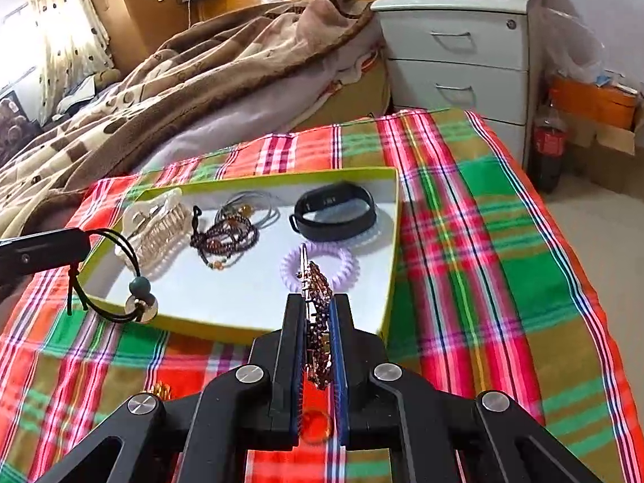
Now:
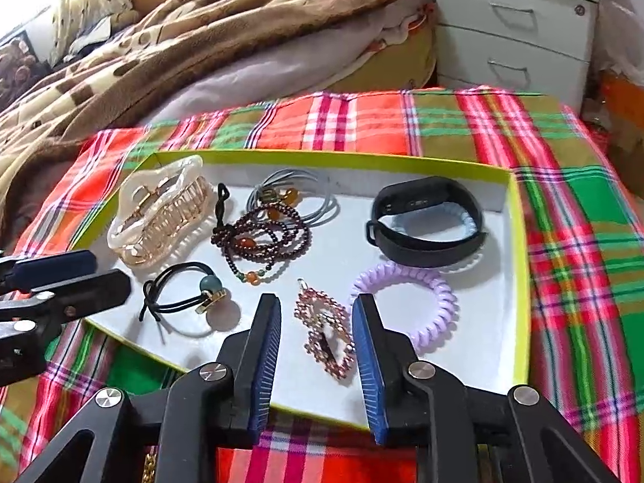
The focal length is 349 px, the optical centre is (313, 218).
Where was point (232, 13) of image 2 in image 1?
[204, 69]
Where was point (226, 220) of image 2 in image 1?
[199, 230]
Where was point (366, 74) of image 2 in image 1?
[325, 113]
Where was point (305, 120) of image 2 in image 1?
[257, 156]
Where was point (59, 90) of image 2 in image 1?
[54, 148]
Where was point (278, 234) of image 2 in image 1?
[236, 236]
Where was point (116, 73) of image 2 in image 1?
[106, 131]
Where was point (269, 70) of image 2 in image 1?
[238, 119]
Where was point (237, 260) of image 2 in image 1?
[208, 256]
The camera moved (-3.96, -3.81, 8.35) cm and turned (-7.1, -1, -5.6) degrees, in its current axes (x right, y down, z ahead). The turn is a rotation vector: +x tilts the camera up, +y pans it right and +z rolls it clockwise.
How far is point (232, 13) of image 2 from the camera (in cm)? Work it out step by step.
Same point in image 1: (204, 69)
Lens distortion: too large to triangulate
Estimated depth ≈ 89.5 cm
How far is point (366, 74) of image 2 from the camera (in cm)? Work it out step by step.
Same point in image 1: (325, 113)
Lens distortion: too large to triangulate
Estimated depth ≈ 69.9 cm
